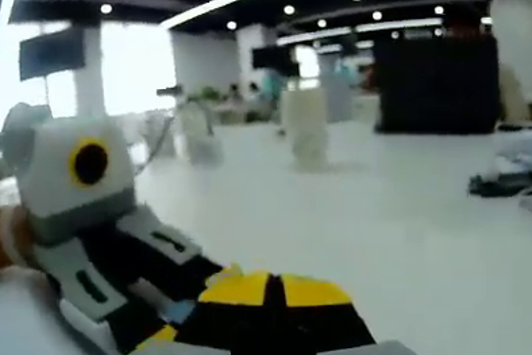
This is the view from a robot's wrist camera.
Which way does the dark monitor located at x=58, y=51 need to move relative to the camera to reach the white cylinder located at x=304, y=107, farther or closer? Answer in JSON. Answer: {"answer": "closer"}
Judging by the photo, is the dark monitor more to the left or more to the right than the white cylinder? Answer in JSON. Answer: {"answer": "left"}
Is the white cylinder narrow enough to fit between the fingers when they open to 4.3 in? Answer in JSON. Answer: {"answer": true}
